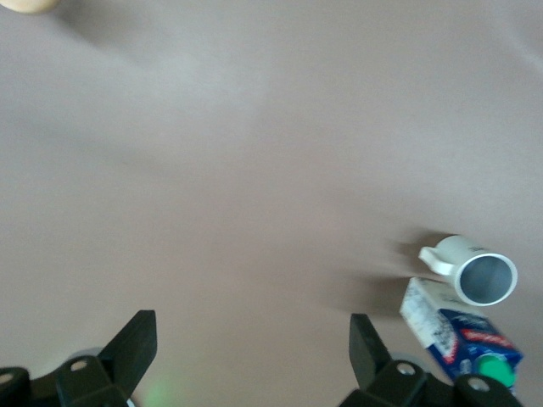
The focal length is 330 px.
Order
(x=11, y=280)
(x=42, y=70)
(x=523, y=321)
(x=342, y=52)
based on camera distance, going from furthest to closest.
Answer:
(x=11, y=280)
(x=523, y=321)
(x=42, y=70)
(x=342, y=52)

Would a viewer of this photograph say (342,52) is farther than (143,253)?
No

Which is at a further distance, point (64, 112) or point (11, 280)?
point (11, 280)

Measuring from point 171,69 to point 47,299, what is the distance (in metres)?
0.50

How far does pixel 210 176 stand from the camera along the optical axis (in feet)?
1.84

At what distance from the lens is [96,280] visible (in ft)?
2.03

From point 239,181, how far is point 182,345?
34.4 centimetres

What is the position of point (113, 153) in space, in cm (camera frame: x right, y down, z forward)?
(-27.7, -9.3, 56.4)

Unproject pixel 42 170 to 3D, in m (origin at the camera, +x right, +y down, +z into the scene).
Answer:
(-0.410, -0.066, 0.578)

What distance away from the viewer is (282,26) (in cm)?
50.4

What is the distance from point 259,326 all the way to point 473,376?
55.6 centimetres

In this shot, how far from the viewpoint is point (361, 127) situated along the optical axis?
53.0cm

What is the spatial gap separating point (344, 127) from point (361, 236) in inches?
7.35

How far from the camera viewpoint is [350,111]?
526 mm

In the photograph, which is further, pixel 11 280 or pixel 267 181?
pixel 11 280

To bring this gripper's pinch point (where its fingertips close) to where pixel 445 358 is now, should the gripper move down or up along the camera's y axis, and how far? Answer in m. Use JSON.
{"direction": "down", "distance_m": 0.142}

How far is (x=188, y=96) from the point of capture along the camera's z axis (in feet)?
1.76

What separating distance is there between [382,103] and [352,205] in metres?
0.17

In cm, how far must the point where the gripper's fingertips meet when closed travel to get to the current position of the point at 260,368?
53.7

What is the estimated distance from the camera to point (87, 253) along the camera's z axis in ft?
1.99

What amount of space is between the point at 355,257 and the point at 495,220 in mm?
240

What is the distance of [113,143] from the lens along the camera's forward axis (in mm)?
560

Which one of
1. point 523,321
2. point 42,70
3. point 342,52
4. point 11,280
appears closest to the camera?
point 342,52

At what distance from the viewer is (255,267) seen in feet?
1.95

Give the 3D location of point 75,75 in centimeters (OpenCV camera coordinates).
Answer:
(-32.8, -21.7, 53.9)

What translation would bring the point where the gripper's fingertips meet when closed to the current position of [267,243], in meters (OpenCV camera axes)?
(-0.001, 0.002, 0.418)

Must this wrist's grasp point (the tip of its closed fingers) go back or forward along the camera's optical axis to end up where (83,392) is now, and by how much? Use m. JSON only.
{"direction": "back", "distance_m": 0.076}
